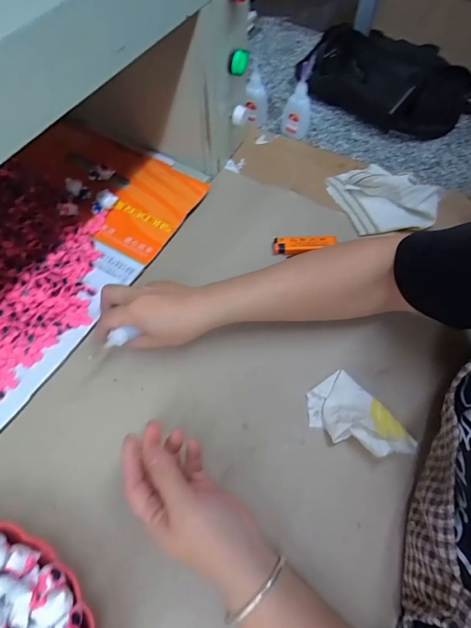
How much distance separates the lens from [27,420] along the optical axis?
0.39m

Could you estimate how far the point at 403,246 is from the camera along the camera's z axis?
0.37 metres

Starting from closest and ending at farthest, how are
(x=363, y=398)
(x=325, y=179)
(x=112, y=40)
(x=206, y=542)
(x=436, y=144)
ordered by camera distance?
(x=206, y=542) < (x=112, y=40) < (x=363, y=398) < (x=325, y=179) < (x=436, y=144)

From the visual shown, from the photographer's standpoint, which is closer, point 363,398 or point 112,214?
point 363,398

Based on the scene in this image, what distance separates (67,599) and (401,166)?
0.68m

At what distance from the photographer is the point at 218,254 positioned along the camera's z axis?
51.0cm

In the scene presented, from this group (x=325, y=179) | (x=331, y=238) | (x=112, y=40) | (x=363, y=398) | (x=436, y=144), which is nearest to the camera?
(x=112, y=40)

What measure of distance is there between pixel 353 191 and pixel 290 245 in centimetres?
14.0

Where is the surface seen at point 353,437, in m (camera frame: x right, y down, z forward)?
(0.119, 0.124, 0.381)

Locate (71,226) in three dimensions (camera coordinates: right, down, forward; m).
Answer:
(-0.212, -0.112, 0.490)

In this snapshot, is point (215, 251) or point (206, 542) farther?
point (215, 251)

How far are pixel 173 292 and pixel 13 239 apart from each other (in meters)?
0.23

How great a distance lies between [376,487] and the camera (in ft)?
1.19

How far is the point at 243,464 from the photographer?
0.37 meters

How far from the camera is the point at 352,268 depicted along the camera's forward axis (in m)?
0.38

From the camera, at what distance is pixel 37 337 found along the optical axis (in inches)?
16.50

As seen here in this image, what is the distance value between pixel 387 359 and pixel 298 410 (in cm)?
11.7

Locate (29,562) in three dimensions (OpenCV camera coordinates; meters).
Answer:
(-0.170, 0.205, 0.312)

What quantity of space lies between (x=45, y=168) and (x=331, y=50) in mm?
518

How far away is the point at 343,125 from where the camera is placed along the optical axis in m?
0.65

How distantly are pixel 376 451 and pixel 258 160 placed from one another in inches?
17.92

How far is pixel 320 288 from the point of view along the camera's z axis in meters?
0.39

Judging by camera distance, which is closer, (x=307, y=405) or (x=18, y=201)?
(x=307, y=405)
